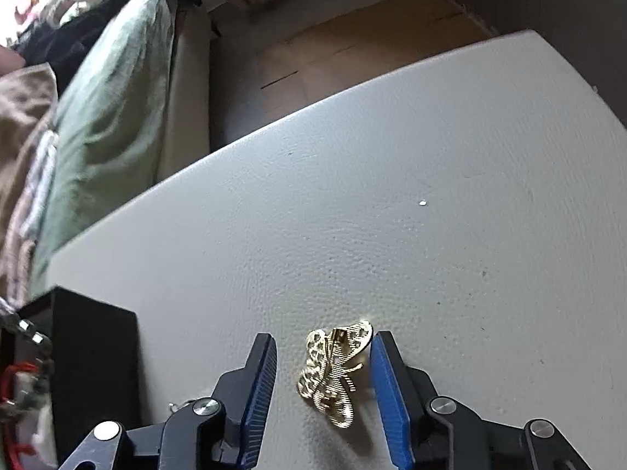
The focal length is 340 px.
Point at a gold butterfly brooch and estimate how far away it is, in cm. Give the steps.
Position in the image: (335, 377)
Edge pixels: (322, 413), (342, 326)
Apparent span = √((342 − 322)² + (413 − 326)²) = 89 px
Real span ≈ 3.5 cm
Depth = focal length × real span ÷ apparent span = 340 × 3.5 ÷ 89 = 13.4 cm
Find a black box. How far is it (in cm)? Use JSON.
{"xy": [94, 364], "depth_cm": 13.9}
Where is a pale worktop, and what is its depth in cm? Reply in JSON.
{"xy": [480, 238], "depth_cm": 12.3}
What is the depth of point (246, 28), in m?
1.115
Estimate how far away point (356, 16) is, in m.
0.899
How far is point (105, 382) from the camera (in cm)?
14.2
